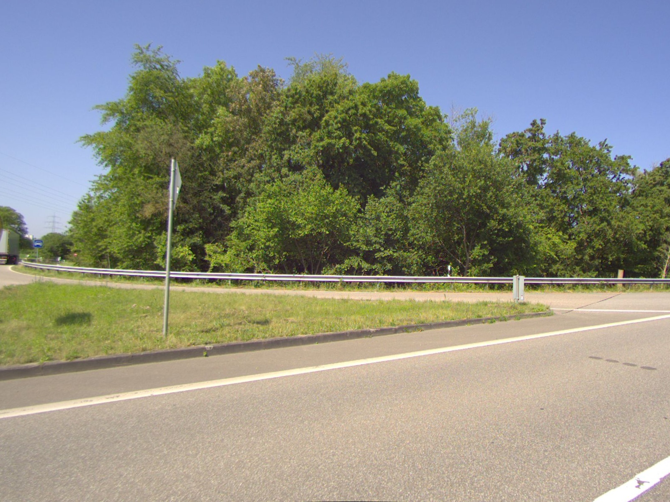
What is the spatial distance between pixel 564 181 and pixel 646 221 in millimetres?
8517

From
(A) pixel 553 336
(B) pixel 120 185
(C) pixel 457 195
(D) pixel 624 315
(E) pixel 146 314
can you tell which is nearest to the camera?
(A) pixel 553 336

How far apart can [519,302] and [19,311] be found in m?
12.3

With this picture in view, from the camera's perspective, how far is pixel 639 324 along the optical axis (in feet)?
31.5

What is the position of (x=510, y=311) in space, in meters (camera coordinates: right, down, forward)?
(4.83, 1.59, 11.07)

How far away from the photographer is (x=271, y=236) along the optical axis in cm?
2759

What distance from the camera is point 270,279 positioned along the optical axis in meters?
22.0

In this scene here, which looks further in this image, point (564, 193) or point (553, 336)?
point (564, 193)

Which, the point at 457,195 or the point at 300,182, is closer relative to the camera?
the point at 457,195

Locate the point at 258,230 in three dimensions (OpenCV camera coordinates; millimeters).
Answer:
(-5289, -1384, 29121)

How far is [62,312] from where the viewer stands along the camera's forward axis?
8.64 meters

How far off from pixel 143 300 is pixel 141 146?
84.4 feet

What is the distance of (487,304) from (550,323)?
246 cm

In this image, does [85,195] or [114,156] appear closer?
[114,156]

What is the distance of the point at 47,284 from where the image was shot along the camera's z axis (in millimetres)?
14396

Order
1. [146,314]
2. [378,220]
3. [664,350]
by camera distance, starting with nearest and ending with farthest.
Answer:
[664,350] < [146,314] < [378,220]

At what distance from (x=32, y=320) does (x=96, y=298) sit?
3.87 m

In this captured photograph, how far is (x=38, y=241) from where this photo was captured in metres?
36.1

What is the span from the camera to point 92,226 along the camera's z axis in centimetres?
4058

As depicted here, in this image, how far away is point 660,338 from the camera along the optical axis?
787cm

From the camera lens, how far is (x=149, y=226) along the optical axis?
33.2m

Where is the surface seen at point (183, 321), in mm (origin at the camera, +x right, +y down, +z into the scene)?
(-2889, 1300, 8054)

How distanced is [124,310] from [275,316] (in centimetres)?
345
